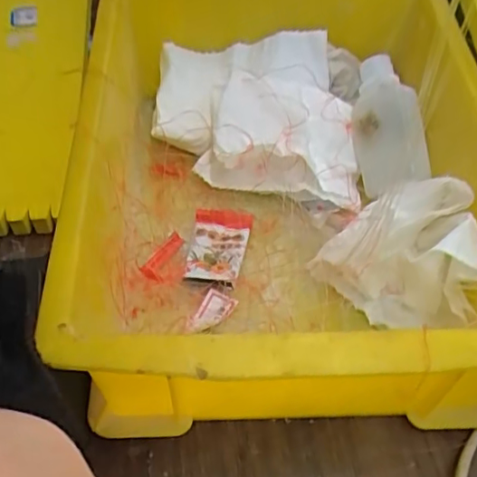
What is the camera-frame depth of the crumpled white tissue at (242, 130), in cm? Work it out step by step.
Edges: (152, 120), (350, 120)
Real span across the line of sight ≈ 10.9 cm
Apparent span = 350 − 152 = 198 px
Focal length ≈ 550 px
Depth = focal length × real span / apparent span = 550 × 10.9 / 198 = 30.3 cm
